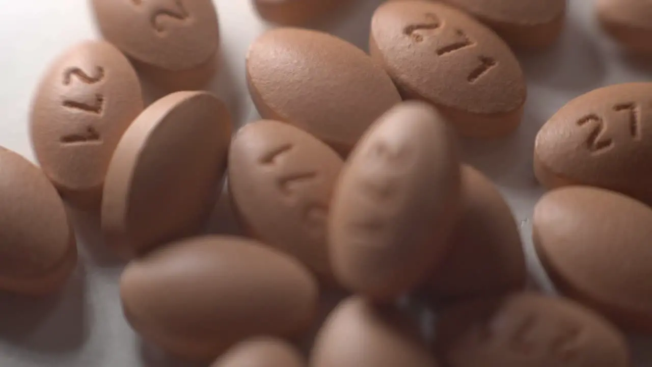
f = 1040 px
How much jaw opening does the pill @ <395, 203> require? Reply in plain English.
=> It's about 8mm across.
What's the camera's distance to the pill @ <395, 203>? Reply in plain English.
=> Estimated at 64mm.
Can you estimate how long the pill @ <395, 203> is? Reply in plain English.
=> Estimated 13mm.
